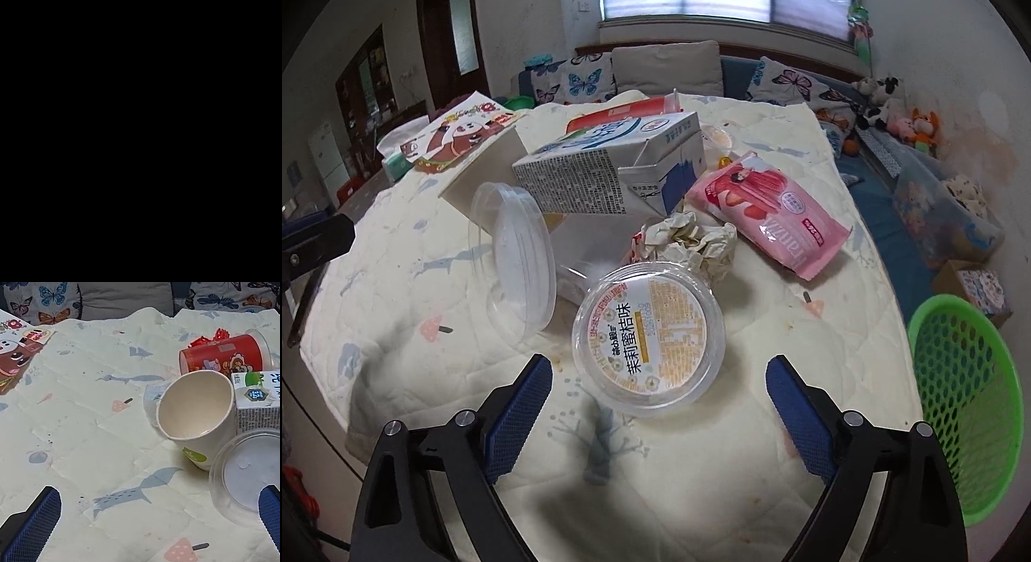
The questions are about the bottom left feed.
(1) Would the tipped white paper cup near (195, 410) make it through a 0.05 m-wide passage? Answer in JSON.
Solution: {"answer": false}
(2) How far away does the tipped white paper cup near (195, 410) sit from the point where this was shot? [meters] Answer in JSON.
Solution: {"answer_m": 0.228}
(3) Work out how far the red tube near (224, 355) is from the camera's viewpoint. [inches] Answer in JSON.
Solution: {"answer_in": 12.0}
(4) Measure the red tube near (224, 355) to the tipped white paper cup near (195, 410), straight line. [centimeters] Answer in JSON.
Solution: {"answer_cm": 12.0}
